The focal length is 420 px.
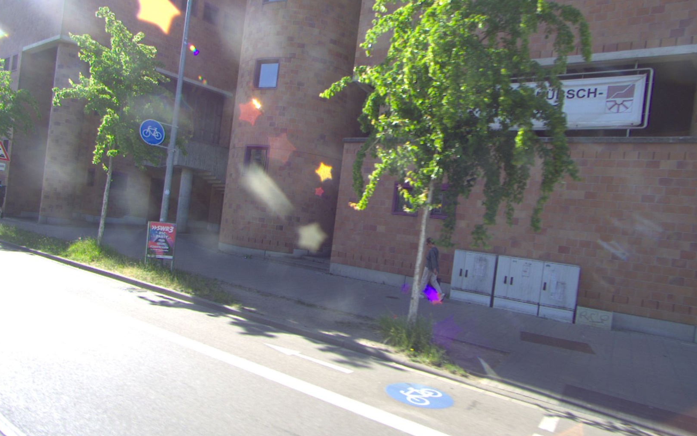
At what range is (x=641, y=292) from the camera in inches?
387

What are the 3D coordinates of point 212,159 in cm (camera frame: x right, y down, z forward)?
(-739, -305, 2349)

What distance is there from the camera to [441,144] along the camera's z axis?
580cm

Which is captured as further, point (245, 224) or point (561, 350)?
point (245, 224)

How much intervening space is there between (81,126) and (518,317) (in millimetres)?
21804

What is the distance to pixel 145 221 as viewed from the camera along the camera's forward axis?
26.5 meters

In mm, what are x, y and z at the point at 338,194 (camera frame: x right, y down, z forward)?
(-325, -769, 14558)

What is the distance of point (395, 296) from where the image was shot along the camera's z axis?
11427 millimetres

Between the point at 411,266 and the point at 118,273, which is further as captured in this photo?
the point at 411,266

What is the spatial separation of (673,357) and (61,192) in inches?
949

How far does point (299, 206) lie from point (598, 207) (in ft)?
33.3

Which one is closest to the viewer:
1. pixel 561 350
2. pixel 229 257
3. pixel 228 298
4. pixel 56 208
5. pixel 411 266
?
pixel 561 350

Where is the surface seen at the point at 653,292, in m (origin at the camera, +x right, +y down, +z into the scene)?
(7.19, 1.69, 9.73)

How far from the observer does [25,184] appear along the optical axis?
2347 cm

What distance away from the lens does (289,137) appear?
54.5 ft

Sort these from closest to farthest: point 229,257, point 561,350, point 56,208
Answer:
1. point 561,350
2. point 229,257
3. point 56,208

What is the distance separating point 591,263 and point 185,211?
19746 mm

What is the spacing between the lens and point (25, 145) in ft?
76.8

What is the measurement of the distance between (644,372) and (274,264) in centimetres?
1194

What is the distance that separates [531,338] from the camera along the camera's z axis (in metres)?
7.99

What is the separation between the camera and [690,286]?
30.8 ft

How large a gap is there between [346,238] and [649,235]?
8441mm

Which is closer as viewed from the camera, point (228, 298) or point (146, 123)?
point (228, 298)
